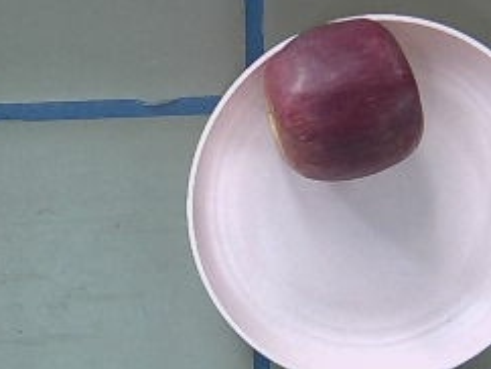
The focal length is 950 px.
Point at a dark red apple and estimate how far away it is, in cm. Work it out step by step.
Location: (343, 96)
Edge pixels: (324, 25), (361, 174)
Size in pixels = √((361 - 324)² + (174 - 25)²) = 154 px
True size ≈ 7.3 cm
Depth = focal length × true size / size in pixels = 950 × 7.3 / 154 = 45.0 cm
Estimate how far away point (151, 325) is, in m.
0.541
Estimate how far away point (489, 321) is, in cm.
51.7
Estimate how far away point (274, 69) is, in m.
0.451
